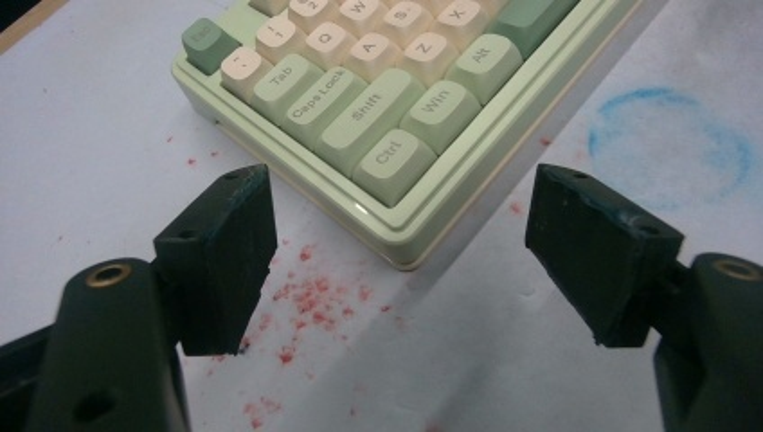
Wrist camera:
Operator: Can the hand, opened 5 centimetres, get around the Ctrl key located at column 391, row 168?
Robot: yep
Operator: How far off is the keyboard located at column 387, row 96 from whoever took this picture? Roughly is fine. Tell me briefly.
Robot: Estimated at 13 centimetres.
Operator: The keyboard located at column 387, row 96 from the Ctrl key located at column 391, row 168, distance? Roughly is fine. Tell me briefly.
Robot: About 3 centimetres apart.
